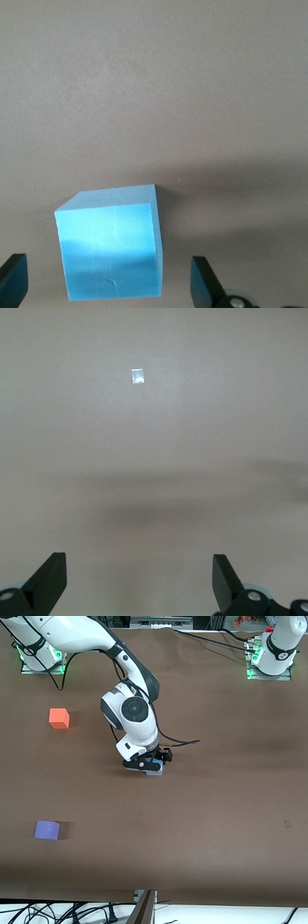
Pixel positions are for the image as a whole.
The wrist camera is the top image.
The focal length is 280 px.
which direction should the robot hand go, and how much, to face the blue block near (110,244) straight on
1mm to the left, then 9mm up
